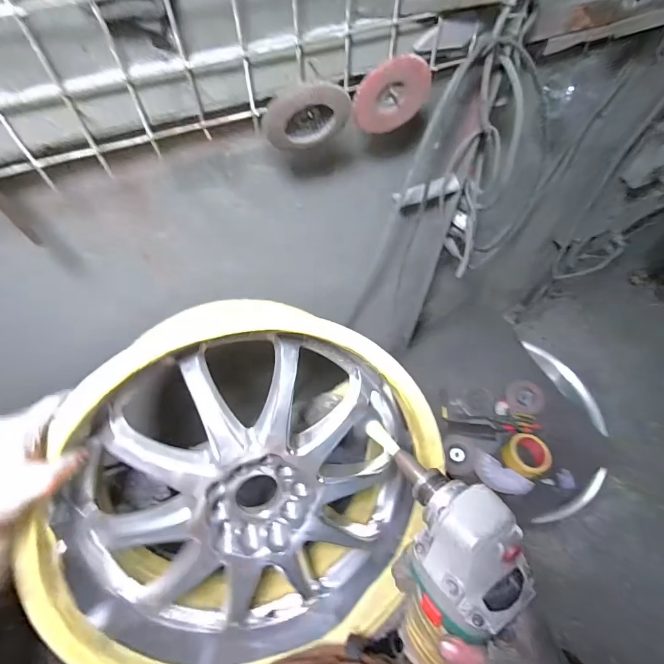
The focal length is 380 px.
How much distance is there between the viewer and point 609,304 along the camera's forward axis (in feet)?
5.179

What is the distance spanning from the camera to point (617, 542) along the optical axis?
1195 millimetres

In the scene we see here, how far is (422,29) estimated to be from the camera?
15.93 inches

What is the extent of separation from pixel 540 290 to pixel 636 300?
55.7 centimetres

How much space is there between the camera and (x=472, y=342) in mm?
1053

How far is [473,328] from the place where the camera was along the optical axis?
1065mm

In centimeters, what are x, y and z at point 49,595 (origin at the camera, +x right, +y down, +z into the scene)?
(-28.3, 26.4, 37.8)

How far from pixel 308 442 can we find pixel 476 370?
699mm

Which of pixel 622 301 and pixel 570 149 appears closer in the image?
pixel 570 149

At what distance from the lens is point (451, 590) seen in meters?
0.250

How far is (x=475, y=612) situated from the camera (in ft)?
0.809

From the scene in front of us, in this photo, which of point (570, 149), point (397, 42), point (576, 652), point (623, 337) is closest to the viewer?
point (397, 42)

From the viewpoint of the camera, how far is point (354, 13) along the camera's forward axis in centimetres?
37.6

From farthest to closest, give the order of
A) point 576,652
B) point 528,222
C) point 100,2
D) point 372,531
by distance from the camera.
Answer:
point 576,652, point 528,222, point 372,531, point 100,2

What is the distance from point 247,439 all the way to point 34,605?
24.7 centimetres

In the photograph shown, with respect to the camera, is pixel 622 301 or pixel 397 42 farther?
pixel 622 301

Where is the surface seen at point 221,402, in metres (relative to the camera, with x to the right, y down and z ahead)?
(-0.130, 0.082, 0.443)

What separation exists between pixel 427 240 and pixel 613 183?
1.709 ft

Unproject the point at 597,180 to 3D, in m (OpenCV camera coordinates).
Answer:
(0.611, -0.349, 0.870)

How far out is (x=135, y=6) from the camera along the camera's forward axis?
0.298 meters

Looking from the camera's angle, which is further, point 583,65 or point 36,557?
point 583,65

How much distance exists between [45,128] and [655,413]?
188.9 centimetres

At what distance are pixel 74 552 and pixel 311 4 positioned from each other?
0.650 metres
